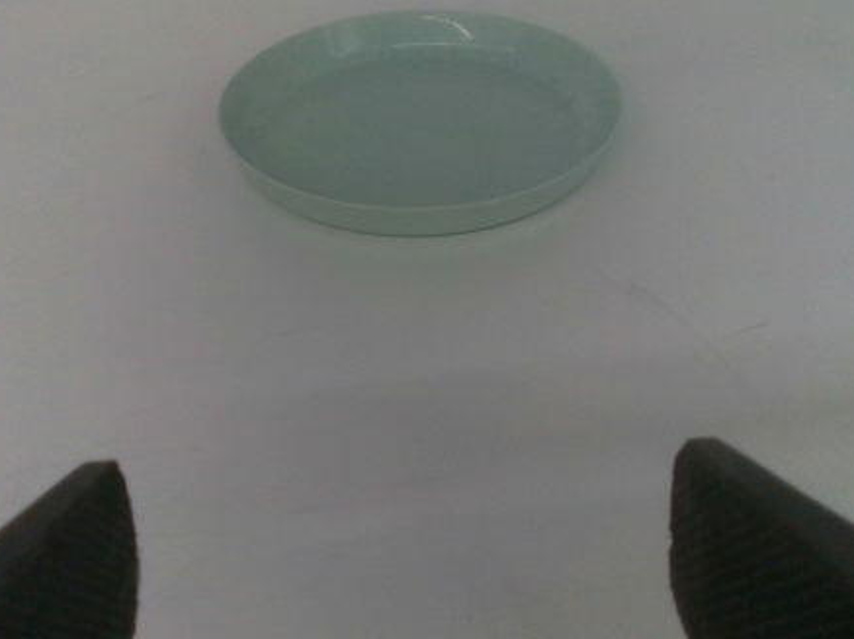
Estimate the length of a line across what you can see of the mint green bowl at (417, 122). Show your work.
Physical size ≈ 18.3 cm
Edge pixels: (221, 124), (616, 124)
Size in the image = 616 - 221 = 395 px
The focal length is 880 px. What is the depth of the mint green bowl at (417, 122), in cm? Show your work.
Distance = focal length * physical size / size in the image = 880 * 18.3 / 395 = 40.8 cm
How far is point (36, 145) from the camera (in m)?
0.436
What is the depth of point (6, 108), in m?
0.467
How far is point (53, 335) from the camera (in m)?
0.328
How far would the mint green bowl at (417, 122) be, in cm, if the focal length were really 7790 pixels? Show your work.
Distance = focal length * physical size / size in the image = 7790 * 18.3 / 395 = 360.9 cm
